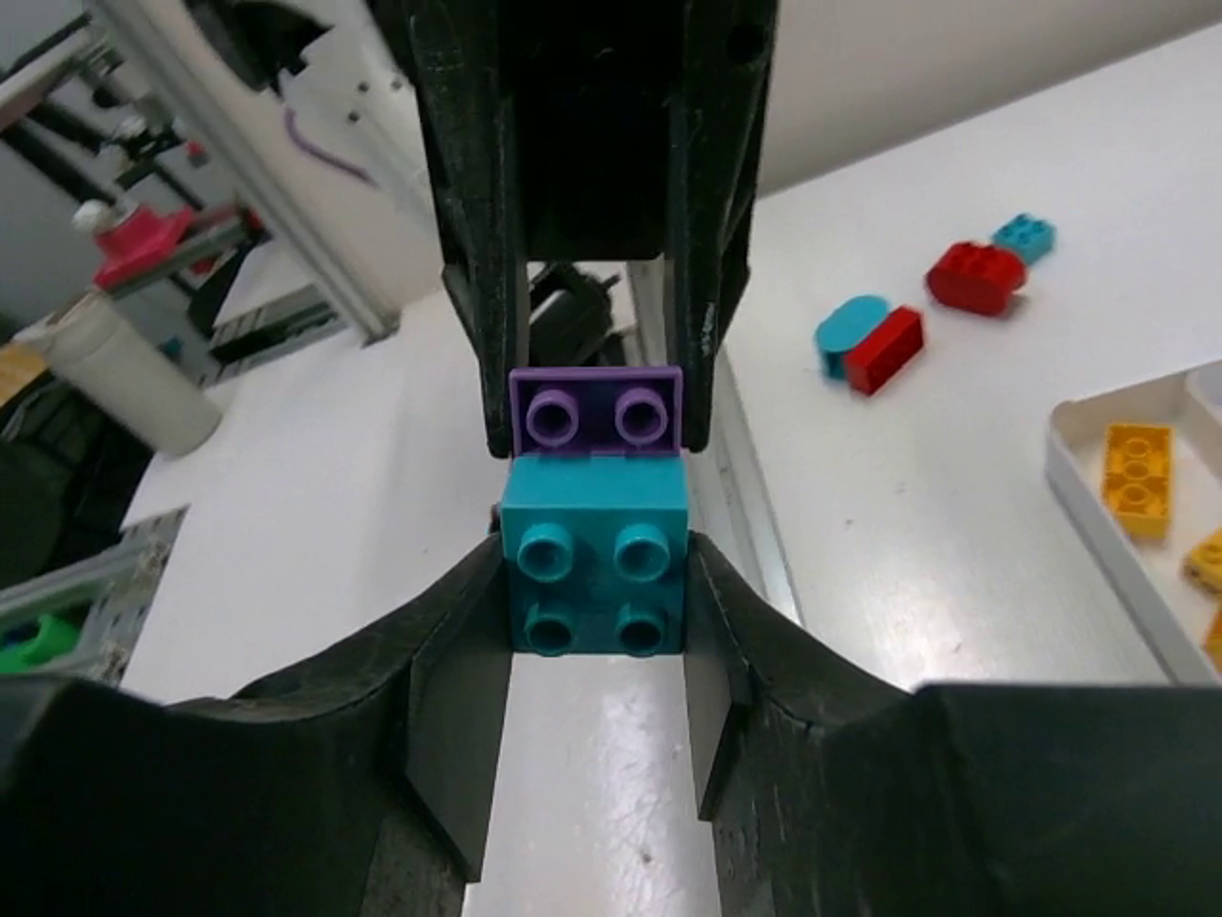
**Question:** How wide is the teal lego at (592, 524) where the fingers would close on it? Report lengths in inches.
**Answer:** 1.2 in.

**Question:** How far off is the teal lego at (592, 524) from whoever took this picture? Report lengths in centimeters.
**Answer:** 12.7 cm.

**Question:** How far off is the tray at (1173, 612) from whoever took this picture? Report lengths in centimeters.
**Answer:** 34.1 cm.

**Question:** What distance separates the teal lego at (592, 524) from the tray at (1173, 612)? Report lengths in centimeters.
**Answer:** 34.0 cm.

